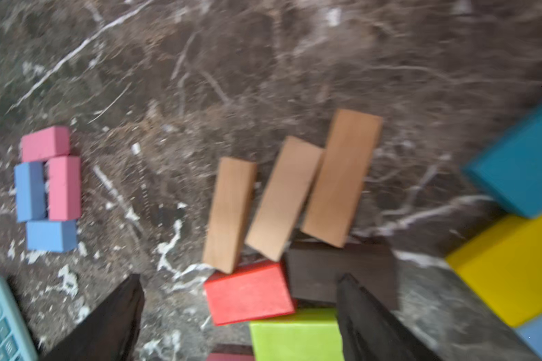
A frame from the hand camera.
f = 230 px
Moving straight along its axis, the tool tip reaches the level of the red block at column 247, row 293 after four centimetres.
The sideways and vertical offset from the gripper's axis to the red block at column 247, row 293 is one centimetre right and six centimetres down.
